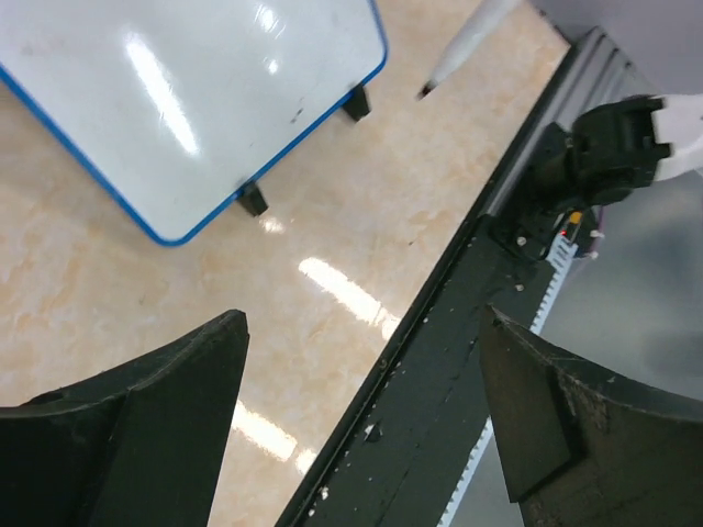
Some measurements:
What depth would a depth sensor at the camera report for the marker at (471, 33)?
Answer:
approximately 13.6 centimetres
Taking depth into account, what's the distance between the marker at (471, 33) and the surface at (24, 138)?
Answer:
approximately 35.5 centimetres
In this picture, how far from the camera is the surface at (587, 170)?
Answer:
approximately 40.6 centimetres
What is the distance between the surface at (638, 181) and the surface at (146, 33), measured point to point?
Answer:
approximately 42.1 centimetres
